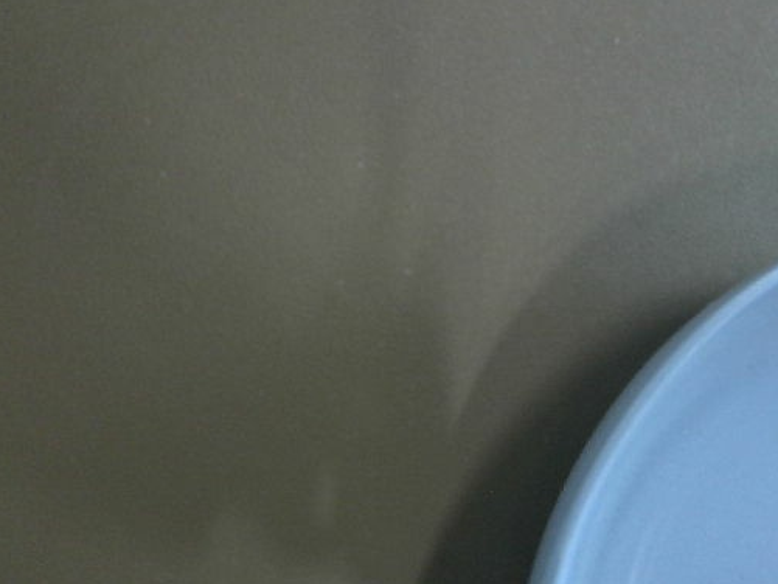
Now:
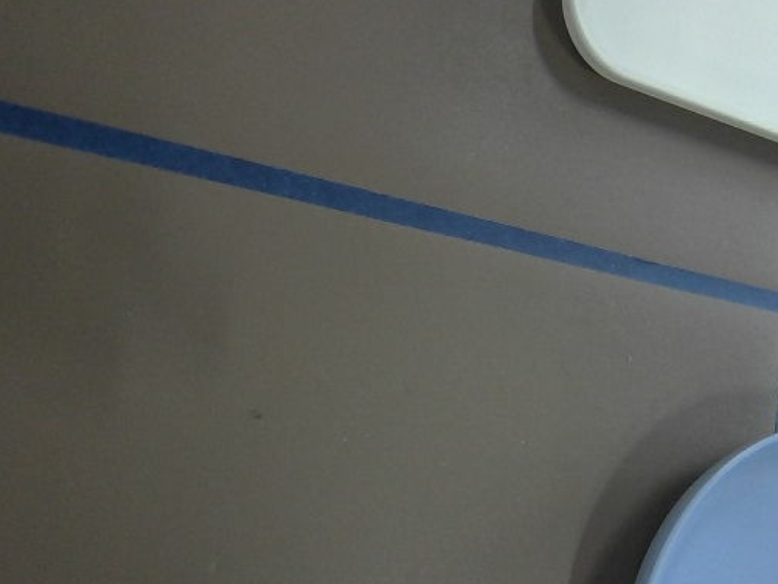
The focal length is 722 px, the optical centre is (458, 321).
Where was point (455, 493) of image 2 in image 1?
[190, 245]
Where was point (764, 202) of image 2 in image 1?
out of view
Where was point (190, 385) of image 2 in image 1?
out of view
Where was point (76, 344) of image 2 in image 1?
out of view
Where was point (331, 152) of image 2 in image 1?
out of view
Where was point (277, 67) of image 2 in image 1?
out of view
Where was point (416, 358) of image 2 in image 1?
out of view
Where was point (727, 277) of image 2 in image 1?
out of view
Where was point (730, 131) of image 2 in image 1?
out of view
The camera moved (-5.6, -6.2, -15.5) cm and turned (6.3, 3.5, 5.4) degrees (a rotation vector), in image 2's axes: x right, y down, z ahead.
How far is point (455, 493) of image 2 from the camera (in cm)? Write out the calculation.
Same point in image 1: (190, 245)
Lens distortion: small
With the camera's turn undone = (190, 245) rotated by (-6.3, -3.5, -5.4) degrees = (137, 352)
Disparity in x = 137 - 455 = -318 px
Pixels from centre = 137 - 458 = -321 px
Depth = (focal length * move right - pixels from centre * move ahead) / disparity = (722 * (-5.6) - (-321) * (-15.5)) / (-318) = (-4043.2 - 4975.5) / (-318) = -9018.7 / (-318) = 28.4 cm
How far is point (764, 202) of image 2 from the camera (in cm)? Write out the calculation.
Same point in image 1: out of view, so can't triangulate
Depth by eye ~ 35.1 cm
